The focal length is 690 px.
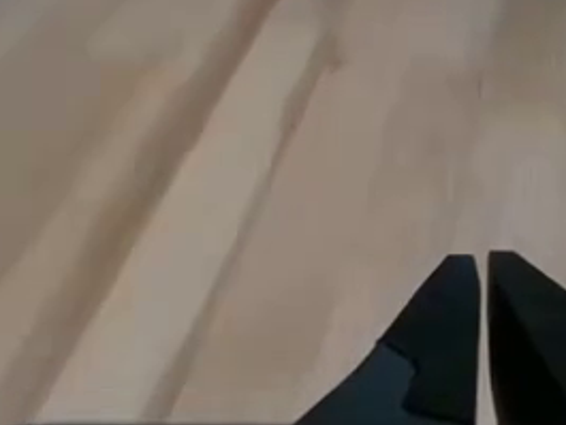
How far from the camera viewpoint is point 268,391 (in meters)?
0.278

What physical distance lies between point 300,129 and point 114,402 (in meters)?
0.165

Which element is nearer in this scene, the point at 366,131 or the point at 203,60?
the point at 366,131

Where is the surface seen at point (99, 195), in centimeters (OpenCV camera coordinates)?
(-8.5, -0.9, 35.2)

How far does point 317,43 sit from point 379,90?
58mm

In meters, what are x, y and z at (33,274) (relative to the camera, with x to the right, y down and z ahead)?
(-0.105, 0.026, 0.324)

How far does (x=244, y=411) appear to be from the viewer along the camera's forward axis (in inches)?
10.77

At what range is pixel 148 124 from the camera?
1.255 feet

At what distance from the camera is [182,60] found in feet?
1.377

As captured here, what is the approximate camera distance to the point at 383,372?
0.223ft

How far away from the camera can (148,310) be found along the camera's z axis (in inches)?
12.08

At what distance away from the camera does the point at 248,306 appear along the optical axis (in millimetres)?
304

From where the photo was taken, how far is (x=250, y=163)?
360 millimetres

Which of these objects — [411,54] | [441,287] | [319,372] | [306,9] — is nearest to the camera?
[441,287]

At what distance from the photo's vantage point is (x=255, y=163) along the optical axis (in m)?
0.359

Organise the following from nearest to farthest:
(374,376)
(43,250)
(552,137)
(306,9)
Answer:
1. (374,376)
2. (43,250)
3. (552,137)
4. (306,9)

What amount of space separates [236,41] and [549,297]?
0.369 metres

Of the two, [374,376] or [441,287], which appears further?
[441,287]

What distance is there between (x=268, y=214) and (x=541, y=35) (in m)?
0.222

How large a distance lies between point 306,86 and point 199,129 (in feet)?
0.215

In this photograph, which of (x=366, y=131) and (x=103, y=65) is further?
(x=103, y=65)

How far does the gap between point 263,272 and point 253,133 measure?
9.0 centimetres

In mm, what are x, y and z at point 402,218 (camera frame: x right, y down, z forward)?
(57, 3, 328)
